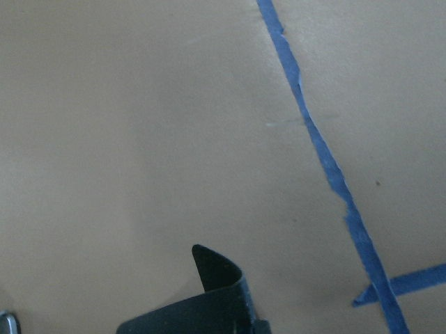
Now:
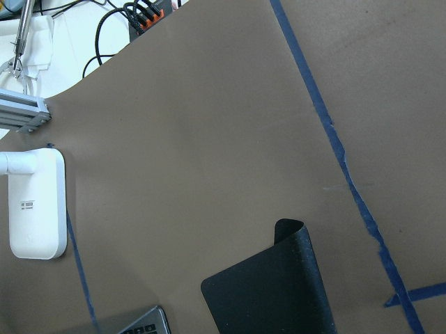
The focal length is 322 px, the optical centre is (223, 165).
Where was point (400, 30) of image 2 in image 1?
out of view
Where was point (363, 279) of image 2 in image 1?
[321, 261]
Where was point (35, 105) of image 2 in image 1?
out of view
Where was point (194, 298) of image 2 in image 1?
[65, 300]
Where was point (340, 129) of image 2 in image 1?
[294, 41]
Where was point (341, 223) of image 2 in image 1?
[291, 174]
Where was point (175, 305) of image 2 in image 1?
[36, 312]
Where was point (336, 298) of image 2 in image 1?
[278, 293]
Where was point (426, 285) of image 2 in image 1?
[417, 268]
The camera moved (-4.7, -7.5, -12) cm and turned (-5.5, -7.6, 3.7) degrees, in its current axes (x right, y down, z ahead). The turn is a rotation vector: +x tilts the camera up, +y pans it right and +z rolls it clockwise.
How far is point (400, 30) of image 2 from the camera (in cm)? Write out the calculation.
In image 1: out of view, so can't triangulate
Depth ≈ 30.7 cm
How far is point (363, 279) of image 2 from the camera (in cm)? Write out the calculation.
In image 1: (321, 261)
Lens distortion: small
Corrected for the turn = (321, 261) rotated by (5.5, 7.6, -3.7) degrees = (372, 224)
Disparity in y = 224 - 279 = -55 px
Pixels from centre = 224 - 165 = 59 px
Depth = (focal length × move down - pixels from centre × move ahead) / disparity = (322 × (-7.5) - 59 × (-12)) / (-55) = (-2415 - (-708)) / (-55) = -1707 / (-55) = 31.0 cm
